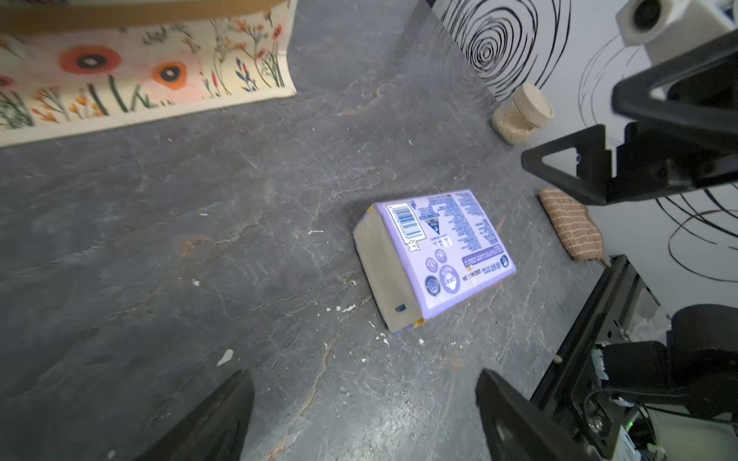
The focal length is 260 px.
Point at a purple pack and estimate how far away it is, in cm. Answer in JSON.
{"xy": [431, 250], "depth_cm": 21.7}
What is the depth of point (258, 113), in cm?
27.3
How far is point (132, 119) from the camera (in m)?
0.21
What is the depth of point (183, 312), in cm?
17.7
